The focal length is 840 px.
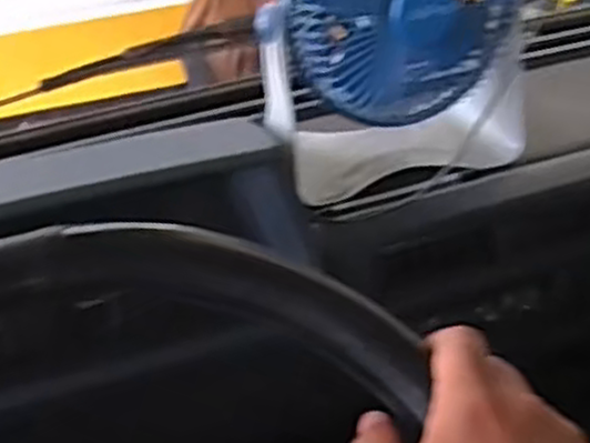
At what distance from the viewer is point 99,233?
39.0 centimetres

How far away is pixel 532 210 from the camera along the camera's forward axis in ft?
2.073

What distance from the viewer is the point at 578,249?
674 millimetres

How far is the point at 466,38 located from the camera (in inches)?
24.26

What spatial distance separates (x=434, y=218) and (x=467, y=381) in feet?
0.834

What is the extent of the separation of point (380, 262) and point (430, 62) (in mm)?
148

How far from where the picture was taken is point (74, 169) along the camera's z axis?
0.622 m

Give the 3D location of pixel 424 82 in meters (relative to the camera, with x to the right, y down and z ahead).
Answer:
(0.094, -0.102, 0.630)

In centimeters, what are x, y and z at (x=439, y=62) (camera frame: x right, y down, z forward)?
(10.4, -11.5, 62.0)

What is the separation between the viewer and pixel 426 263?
2.043 ft

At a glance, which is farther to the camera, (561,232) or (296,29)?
(561,232)

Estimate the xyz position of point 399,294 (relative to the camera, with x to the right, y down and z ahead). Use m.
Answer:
(0.076, 0.054, 0.623)

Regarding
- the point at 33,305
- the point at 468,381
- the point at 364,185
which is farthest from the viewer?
the point at 364,185

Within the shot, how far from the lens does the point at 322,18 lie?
0.595 m

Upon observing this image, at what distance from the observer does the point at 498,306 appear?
69.8 cm

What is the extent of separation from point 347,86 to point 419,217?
4.20 inches

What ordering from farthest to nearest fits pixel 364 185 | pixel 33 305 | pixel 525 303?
pixel 525 303, pixel 364 185, pixel 33 305

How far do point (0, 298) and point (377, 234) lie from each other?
0.301 meters

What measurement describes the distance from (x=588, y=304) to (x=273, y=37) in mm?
368

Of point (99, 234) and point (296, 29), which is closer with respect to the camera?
point (99, 234)

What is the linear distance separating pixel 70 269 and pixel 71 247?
1.2 centimetres

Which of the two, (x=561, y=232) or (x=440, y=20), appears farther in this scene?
(x=561, y=232)

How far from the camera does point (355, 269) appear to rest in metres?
0.597
